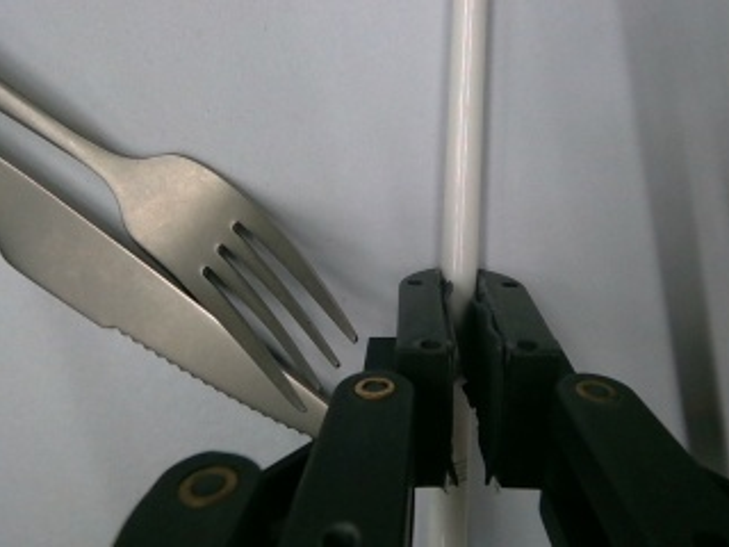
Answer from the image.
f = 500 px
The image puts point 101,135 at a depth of 11 cm.
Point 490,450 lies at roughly 7 cm from the camera.
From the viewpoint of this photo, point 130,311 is 11 cm away.
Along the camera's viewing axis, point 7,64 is 11 cm out.
